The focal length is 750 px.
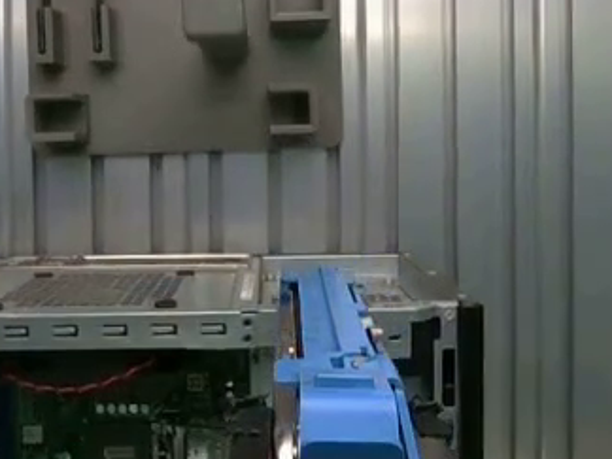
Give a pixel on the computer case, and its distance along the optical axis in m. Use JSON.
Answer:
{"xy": [53, 327], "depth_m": 0.333}

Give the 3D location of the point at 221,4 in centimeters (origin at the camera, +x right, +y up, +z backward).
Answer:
(-4.0, 10.7, -34.7)

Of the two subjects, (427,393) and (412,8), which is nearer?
(427,393)

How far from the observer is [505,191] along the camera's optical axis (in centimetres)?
51.1

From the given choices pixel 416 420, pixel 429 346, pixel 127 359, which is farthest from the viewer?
pixel 127 359

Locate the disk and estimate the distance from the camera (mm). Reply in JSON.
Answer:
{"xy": [335, 433], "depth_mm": 124}

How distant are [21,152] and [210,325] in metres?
0.236

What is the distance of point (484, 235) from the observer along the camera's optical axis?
0.514 meters

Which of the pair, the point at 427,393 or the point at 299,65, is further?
the point at 299,65

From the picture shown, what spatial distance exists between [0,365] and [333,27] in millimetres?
306

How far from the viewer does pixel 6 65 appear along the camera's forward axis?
0.485 meters

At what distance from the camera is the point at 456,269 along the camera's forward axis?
0.515 m

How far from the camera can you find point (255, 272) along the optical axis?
1.411ft

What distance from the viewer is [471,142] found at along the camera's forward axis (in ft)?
1.661

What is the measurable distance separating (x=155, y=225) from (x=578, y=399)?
312mm

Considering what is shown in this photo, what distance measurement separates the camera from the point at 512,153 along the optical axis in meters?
0.509

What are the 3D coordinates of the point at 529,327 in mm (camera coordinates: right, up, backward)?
(152, -66, -522)

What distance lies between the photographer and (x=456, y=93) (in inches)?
19.77

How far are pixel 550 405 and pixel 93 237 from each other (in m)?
0.332
